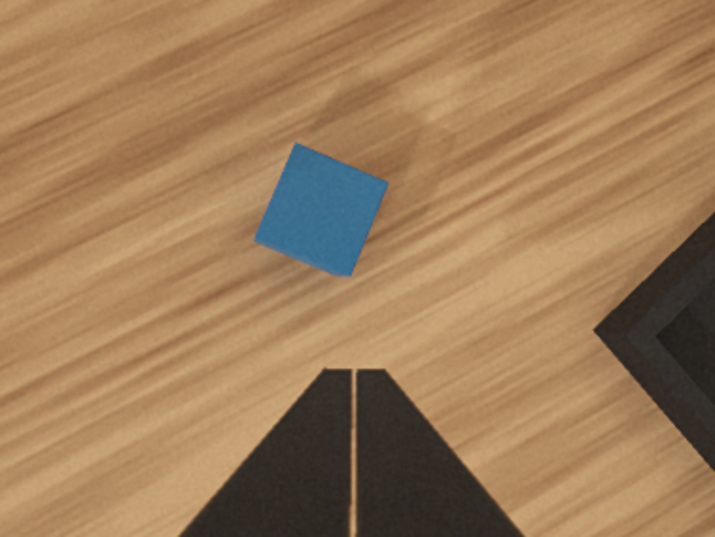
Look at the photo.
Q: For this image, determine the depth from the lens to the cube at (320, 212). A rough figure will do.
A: Approx. 199 millimetres.
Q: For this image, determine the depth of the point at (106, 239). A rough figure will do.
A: Approx. 218 millimetres.
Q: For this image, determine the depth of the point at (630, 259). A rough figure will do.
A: Approx. 241 millimetres.
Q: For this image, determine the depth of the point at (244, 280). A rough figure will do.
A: Approx. 224 millimetres.
